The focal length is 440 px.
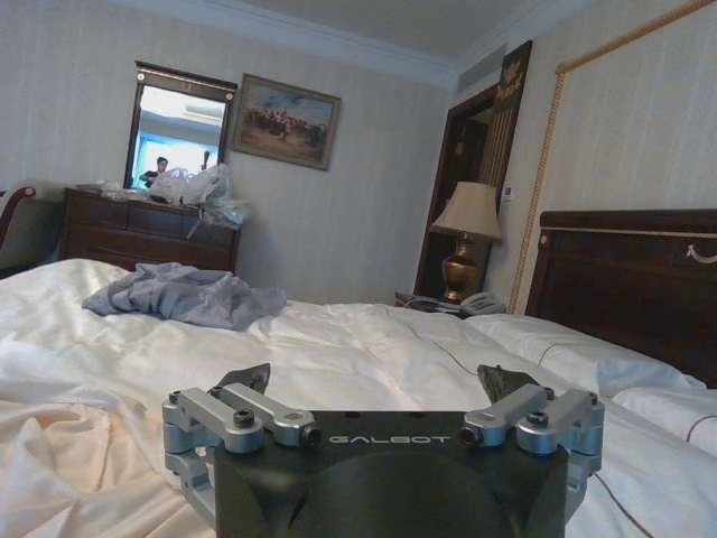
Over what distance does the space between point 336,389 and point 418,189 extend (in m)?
3.247

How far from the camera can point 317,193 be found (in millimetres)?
3729

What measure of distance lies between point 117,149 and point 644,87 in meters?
3.413

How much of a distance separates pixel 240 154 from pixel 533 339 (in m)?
2.796

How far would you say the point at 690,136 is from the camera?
5.118 ft

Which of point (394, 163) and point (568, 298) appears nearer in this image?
point (568, 298)

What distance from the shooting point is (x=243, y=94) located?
3502 millimetres

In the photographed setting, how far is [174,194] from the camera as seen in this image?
318.2 cm

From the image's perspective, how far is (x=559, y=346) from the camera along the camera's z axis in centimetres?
147.8

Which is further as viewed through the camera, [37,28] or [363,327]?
[37,28]

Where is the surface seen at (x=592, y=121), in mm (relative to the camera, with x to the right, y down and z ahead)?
(1131, -710, 2063)

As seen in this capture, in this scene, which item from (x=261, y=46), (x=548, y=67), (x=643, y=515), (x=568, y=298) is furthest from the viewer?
(x=261, y=46)

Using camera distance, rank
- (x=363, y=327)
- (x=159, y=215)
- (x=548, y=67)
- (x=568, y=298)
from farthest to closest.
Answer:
(x=159, y=215), (x=548, y=67), (x=568, y=298), (x=363, y=327)

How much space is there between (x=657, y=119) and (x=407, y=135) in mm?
2308

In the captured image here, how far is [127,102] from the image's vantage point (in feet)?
10.960

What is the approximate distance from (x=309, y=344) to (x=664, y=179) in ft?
4.826

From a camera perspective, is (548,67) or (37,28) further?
(37,28)

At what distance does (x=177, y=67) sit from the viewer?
3.385 metres

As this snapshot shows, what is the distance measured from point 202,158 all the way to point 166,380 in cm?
304.1

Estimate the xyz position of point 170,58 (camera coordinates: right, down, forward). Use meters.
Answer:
(-1.410, -1.645, 3.368)

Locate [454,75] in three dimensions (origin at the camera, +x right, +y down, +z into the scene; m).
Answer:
(0.882, -1.713, 3.821)

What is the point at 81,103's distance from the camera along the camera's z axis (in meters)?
3.275

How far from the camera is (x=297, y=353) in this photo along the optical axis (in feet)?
3.435
